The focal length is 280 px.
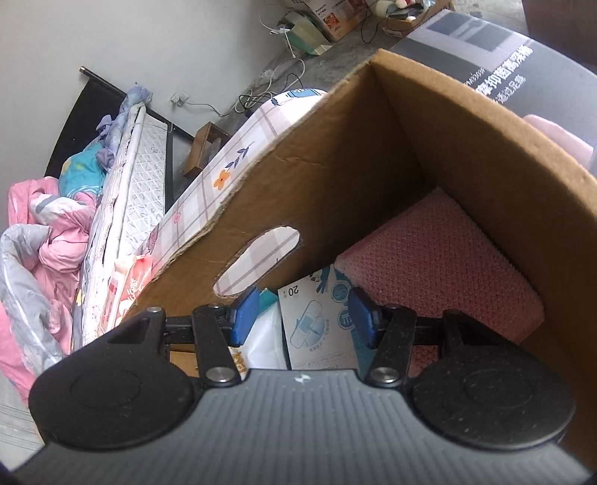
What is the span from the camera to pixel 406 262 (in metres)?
0.145

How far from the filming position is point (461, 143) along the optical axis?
3.86 inches

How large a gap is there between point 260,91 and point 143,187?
860mm

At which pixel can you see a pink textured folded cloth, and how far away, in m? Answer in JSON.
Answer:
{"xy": [448, 269], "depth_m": 0.132}

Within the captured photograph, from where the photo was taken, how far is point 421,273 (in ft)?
0.455

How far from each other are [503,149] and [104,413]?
12.8cm

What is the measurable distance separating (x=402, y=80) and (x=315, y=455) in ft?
0.418

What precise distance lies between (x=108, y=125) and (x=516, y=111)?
1.714 metres

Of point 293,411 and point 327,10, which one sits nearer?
point 293,411

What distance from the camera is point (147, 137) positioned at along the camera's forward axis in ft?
3.977

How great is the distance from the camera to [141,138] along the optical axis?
1.153m

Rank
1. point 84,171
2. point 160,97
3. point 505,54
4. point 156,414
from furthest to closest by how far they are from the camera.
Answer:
point 160,97
point 84,171
point 505,54
point 156,414

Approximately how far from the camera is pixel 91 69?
107.7 cm

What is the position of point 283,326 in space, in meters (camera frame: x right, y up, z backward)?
(-0.015, -0.074, -0.205)

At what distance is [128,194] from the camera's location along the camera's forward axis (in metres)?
0.870

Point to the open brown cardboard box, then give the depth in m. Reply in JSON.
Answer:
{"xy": [336, 168], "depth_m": 0.151}

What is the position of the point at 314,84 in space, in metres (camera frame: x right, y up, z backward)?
(0.051, 0.662, -1.159)

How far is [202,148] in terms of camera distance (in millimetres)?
1254

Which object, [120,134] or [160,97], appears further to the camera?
[160,97]

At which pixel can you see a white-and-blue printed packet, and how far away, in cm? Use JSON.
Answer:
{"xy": [317, 328], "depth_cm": 18.3}
